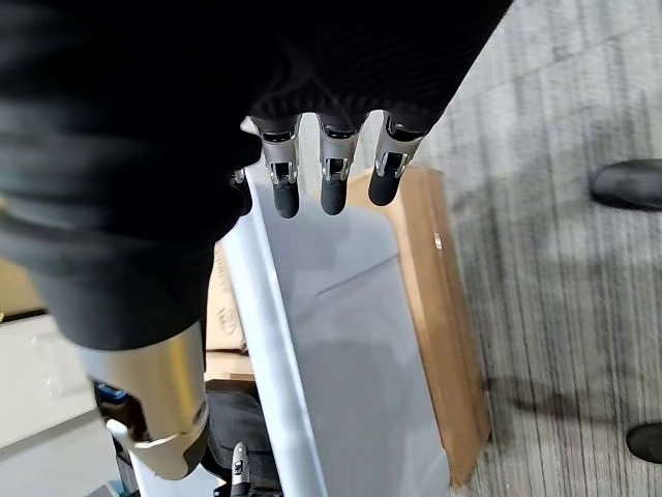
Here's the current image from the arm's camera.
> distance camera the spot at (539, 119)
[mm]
489
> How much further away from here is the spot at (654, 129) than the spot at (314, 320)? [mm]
197
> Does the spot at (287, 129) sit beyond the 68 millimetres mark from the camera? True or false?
True.
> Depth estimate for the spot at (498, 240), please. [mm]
541
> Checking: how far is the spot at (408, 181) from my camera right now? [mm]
451
